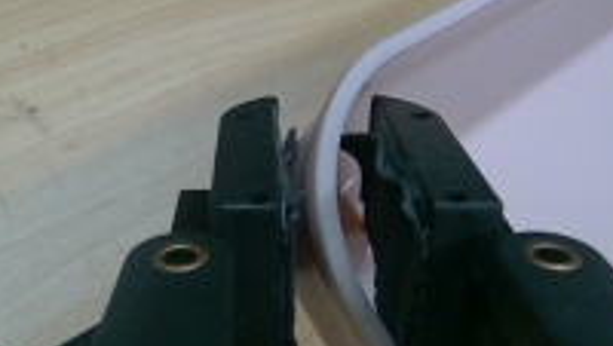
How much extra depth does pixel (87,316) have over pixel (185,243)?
The extra depth of pixel (87,316) over pixel (185,243) is 0.143 meters.

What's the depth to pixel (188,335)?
The estimated depth of pixel (188,335) from the camera is 0.063 meters.

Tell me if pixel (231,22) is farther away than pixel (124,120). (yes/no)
yes

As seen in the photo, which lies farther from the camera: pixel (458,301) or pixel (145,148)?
Of pixel (458,301) and pixel (145,148), the camera is farther from pixel (145,148).

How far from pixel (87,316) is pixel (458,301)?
Pixel (87,316) lies at a distance from pixel (458,301) of about 0.167 meters.

